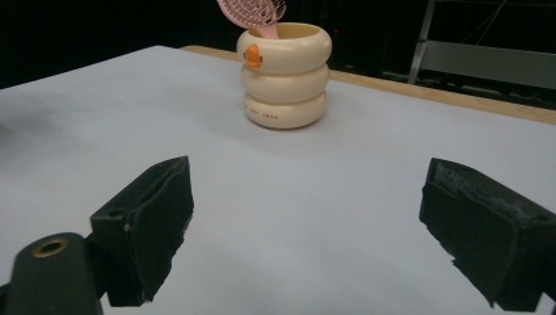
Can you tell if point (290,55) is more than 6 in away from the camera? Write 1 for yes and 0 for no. 1
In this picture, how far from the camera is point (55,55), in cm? 75.9 cm
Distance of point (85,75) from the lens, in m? 0.495 m
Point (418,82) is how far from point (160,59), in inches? 67.4 in
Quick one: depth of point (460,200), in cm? 7.5 cm
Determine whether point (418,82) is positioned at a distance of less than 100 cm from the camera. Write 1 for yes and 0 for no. 0
